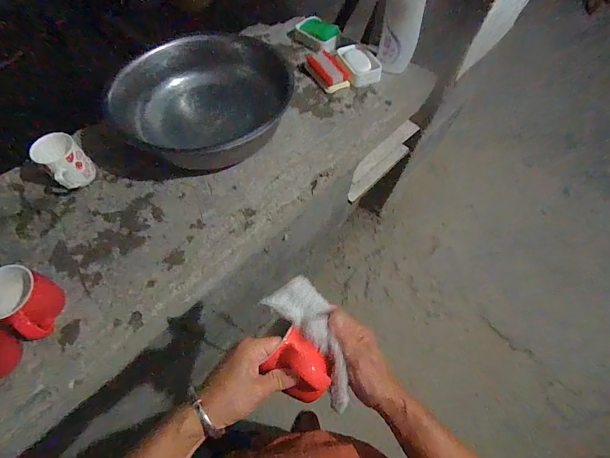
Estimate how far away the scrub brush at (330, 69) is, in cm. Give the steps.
Opposite edges: (312, 52), (342, 89)
True size parallel to the image plane: about 11.8 cm
Size in pixels = sqrt((342 - 312)^2 + (89 - 52)^2) = 48 px
Focal length: about 310 px
Depth = focal length * true size / size in pixels = 310 * 11.8 / 48 = 76.2 cm
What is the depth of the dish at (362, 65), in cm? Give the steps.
Opposite edges: (351, 44), (371, 84)
True size parallel to the image plane: about 11.2 cm
Size in pixels = sqrt((371 - 351)^2 + (84 - 44)^2) = 45 px
Depth = focal length * true size / size in pixels = 310 * 11.2 / 45 = 77.2 cm
